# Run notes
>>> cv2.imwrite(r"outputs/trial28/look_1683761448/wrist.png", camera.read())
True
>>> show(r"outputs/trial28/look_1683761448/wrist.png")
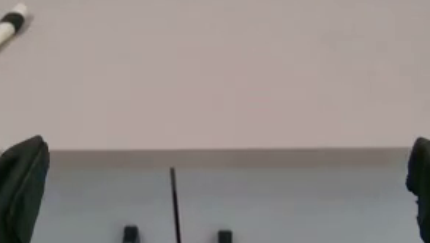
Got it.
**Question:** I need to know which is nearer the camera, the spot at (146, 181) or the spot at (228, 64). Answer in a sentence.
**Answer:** It looks like the spot at (146, 181) is nearer.

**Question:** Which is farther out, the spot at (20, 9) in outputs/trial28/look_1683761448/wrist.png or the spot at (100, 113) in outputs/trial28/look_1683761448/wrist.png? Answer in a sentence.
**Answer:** That would be the spot at (20, 9) in outputs/trial28/look_1683761448/wrist.png.

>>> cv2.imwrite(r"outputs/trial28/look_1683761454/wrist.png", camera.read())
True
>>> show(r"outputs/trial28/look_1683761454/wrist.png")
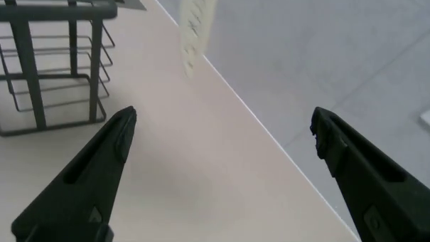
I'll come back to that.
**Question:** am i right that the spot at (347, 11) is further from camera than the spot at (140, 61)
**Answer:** no

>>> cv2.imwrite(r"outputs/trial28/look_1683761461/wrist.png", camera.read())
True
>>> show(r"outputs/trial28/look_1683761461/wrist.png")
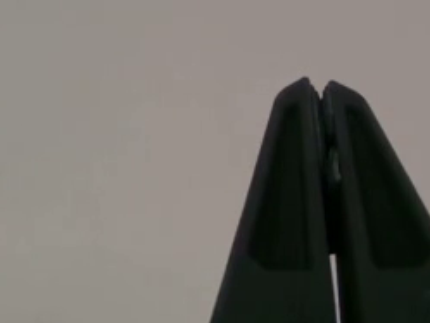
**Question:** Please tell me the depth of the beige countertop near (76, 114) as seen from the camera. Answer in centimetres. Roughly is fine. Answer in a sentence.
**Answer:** The beige countertop near (76, 114) sits about 48 cm away.

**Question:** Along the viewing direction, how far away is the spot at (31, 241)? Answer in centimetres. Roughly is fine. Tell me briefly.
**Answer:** About 40 cm from the camera.

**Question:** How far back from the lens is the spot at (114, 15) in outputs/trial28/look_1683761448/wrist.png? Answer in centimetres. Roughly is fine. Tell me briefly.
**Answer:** 51 cm or so.

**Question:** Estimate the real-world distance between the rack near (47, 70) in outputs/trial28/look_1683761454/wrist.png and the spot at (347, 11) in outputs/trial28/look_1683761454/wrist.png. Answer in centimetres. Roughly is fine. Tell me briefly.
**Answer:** Estimated: 58 cm.

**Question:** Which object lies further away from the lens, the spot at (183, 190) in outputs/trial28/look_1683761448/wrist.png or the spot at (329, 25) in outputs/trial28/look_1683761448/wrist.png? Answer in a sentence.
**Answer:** My answer is the spot at (329, 25) in outputs/trial28/look_1683761448/wrist.png.

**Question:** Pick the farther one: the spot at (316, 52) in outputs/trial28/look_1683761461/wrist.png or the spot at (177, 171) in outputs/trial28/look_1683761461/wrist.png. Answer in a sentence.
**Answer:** The spot at (316, 52) in outputs/trial28/look_1683761461/wrist.png, it's more distant.

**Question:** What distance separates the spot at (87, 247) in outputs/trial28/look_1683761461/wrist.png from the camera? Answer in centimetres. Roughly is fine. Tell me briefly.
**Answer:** Depth: 39 cm.

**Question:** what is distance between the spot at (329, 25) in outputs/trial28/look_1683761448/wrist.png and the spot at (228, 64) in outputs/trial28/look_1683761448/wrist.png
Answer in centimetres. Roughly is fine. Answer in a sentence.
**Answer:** I'd say 13 cm.

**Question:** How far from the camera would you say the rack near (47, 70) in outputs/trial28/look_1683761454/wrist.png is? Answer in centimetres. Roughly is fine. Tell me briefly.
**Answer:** Roughly 41 cm.

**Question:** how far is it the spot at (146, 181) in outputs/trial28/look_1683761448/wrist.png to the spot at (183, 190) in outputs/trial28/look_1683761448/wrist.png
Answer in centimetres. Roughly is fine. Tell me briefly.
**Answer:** Looks like 3 cm.

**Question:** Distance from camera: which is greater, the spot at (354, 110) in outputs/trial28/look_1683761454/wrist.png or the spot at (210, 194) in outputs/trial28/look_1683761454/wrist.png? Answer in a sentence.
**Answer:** It's the spot at (354, 110) in outputs/trial28/look_1683761454/wrist.png.

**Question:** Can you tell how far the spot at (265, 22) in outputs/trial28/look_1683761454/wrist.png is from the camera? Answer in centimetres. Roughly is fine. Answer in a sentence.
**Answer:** I'd estimate 59 cm.

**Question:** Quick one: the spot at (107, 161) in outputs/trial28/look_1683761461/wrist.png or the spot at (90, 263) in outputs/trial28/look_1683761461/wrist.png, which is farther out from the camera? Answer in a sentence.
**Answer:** That's the spot at (107, 161) in outputs/trial28/look_1683761461/wrist.png.

